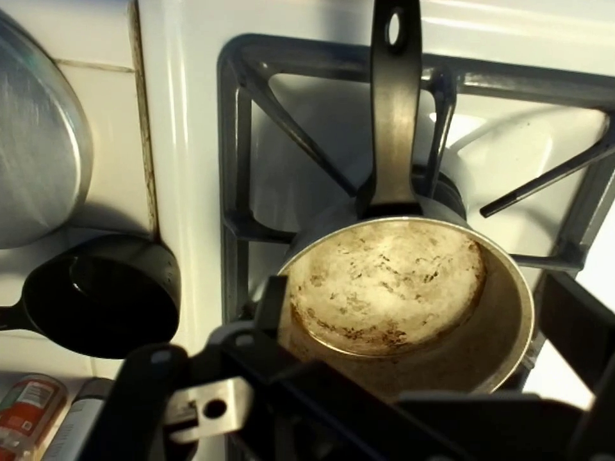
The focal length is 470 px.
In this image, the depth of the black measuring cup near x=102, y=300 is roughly 35.7 centimeters.
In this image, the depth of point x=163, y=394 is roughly 9.7 centimeters.
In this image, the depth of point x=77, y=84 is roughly 28.4 centimeters.
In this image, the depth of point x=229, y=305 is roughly 37.3 centimeters.
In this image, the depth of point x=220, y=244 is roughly 34.5 centimeters.
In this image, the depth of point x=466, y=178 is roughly 33.4 centimeters.
